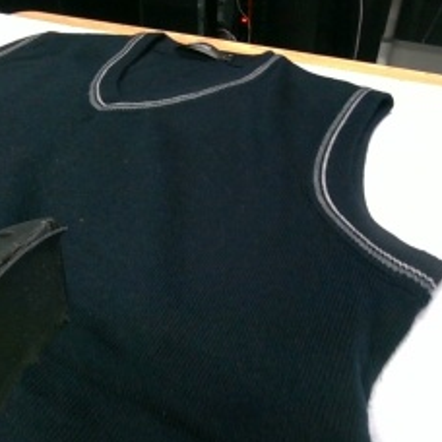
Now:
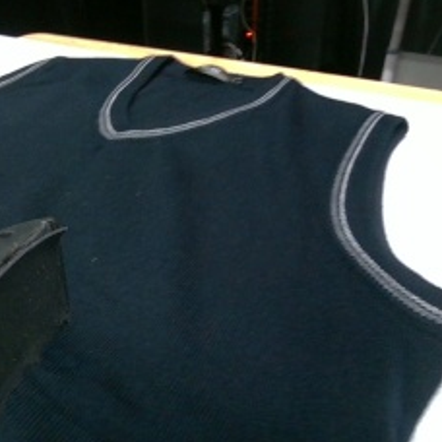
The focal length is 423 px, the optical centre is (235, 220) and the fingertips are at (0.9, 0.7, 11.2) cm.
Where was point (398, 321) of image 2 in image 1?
[370, 274]
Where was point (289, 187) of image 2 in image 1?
[274, 156]
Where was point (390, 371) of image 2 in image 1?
[359, 316]
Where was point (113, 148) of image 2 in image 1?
[102, 119]
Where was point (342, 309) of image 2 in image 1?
[318, 264]
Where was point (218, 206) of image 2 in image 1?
[203, 173]
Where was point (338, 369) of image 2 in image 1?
[310, 314]
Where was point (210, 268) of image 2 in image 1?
[193, 228]
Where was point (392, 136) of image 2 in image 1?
[376, 111]
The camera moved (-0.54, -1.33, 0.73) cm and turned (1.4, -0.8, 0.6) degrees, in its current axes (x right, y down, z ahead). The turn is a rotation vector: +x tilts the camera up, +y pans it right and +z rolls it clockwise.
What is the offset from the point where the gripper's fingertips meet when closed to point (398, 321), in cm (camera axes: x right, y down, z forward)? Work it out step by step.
In image 1: (370, 274)
Lens distortion: small
With the camera's turn undone = (370, 274) rotated by (-1.4, 0.8, -0.6) degrees = (378, 283)
Parallax in y = 283 - 321 = -38 px
Pixels from centre = 283 - 220 = 63 px
Depth = (focal length × move down - pixels from centre × move ahead) / parallax = (423 × (-1.33) - 63 × 0.73) / (-38) = (-562.59 - 45.99) / (-38) = -608.58 / (-38) = 16.0 cm
Right of the camera = (x - centre x) × depth / focal length = (398 - 235) × 16.0 / 423 = 6.2 cm
Down from the camera = (y - centre y) × depth / focal length = (321 - 220) × 16.0 / 423 = 3.8 cm
From the fingertips = (right, down, depth) - fingertips = (6.2, 3.8, 16.0) - (0.9, 0.7, 11.2) = (5.3, 3.1, 4.8) cm
Is that point where the fingertips would close? no
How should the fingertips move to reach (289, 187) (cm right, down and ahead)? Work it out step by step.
In image 1: (274, 156)
Lens distortion: small
With the camera's turn undone = (274, 156) rotated by (-1.4, 0.8, -0.6) degrees = (279, 166)
Parallax in y = 166 - 187 = -21 px
Pixels from centre = 166 - 220 = -54 px
Depth = (focal length × move down - pixels from centre × move ahead) / parallax = (423 × (-1.33) - (-54) × 0.73) / (-21) = (-562.59 - (-39.42)) / (-21) = -523.17 / (-21) = 24.9 cm
Right of the camera = (x - centre x) × depth / focal length = (289 - 235) × 24.9 / 423 = 3.2 cm
Down from the camera = (y - centre y) × depth / focal length = (187 - 220) × 24.9 / 423 = -1.9 cm
From the fingertips = (right, down, depth) - fingertips = (3.2, -1.9, 24.9) - (0.9, 0.7, 11.2) = (2.3, -2.6, 13.7) cm
Is that point where the fingertips would close? no
